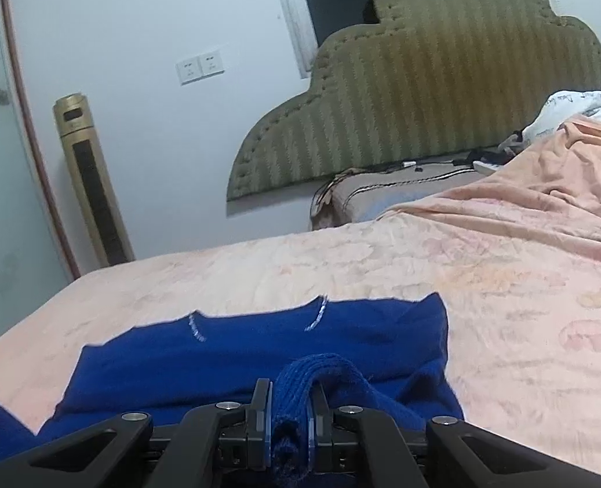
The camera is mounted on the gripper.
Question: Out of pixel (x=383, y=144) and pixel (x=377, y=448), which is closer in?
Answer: pixel (x=377, y=448)

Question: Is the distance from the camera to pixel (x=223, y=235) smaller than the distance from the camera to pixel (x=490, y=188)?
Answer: no

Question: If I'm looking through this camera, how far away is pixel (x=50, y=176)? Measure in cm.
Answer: 157 centimetres

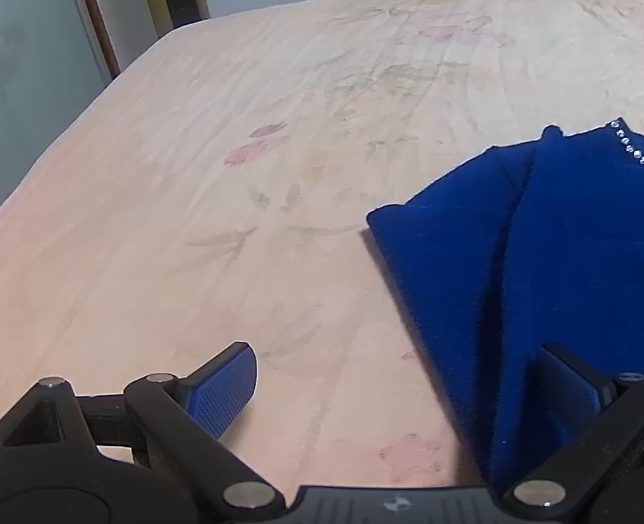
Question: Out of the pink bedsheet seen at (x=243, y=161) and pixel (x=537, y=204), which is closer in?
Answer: pixel (x=537, y=204)

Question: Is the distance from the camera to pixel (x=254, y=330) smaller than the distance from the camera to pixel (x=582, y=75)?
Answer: yes

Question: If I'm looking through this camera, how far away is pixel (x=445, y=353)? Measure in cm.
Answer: 18 centimetres

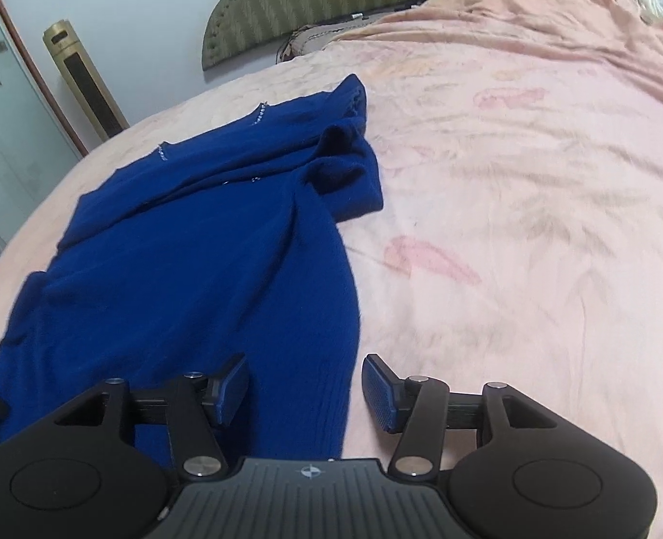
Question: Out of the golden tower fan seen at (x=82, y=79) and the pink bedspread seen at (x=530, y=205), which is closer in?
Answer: the pink bedspread

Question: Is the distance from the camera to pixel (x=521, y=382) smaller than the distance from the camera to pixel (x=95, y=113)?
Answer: yes

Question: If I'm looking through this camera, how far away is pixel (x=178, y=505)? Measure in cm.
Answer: 4 centimetres

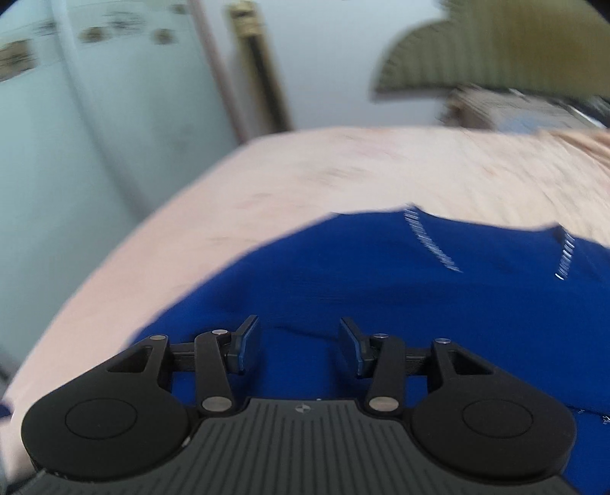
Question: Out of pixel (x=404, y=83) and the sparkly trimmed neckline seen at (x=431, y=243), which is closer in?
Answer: the sparkly trimmed neckline seen at (x=431, y=243)

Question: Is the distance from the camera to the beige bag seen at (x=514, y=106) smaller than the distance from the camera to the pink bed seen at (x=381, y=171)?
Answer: no

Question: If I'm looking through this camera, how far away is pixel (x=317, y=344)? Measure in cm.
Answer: 21 centimetres

